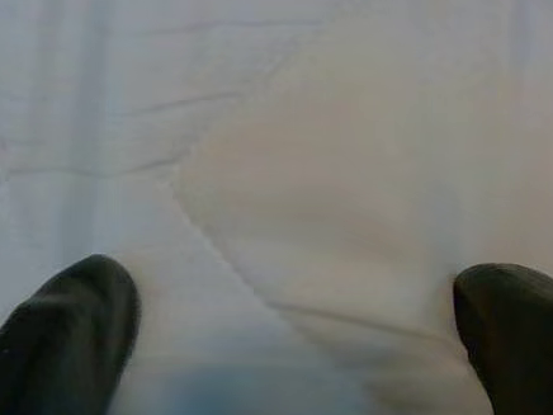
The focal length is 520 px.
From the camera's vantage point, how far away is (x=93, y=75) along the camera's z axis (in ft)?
0.377

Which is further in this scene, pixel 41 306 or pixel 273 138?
pixel 273 138

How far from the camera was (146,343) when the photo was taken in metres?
0.095

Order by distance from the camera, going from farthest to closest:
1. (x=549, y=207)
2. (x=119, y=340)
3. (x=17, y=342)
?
(x=549, y=207), (x=119, y=340), (x=17, y=342)

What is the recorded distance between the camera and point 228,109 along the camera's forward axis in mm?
117

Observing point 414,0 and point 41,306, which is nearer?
point 41,306

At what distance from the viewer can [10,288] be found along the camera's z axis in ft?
0.320

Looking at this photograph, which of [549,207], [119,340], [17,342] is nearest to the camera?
[17,342]

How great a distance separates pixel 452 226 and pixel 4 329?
0.085 metres

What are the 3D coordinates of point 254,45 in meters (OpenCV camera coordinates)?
(-0.005, -0.037, 0.120)

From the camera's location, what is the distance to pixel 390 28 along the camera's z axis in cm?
12.4

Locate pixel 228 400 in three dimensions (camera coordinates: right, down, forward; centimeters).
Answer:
(-0.9, 3.5, 9.0)

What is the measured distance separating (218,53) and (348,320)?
0.217 ft

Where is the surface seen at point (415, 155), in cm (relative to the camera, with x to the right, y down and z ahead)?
(3.0, -1.1, 11.3)

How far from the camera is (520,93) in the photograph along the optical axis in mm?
121

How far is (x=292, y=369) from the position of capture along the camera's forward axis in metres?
0.093

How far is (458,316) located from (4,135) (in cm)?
10.1

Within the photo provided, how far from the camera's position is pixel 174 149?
0.369ft

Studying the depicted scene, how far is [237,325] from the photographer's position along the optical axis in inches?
3.78

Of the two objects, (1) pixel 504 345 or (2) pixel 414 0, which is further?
(2) pixel 414 0

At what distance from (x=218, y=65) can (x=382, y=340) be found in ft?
0.229

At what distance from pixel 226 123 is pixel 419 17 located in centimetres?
5.3

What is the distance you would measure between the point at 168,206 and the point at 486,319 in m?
0.065
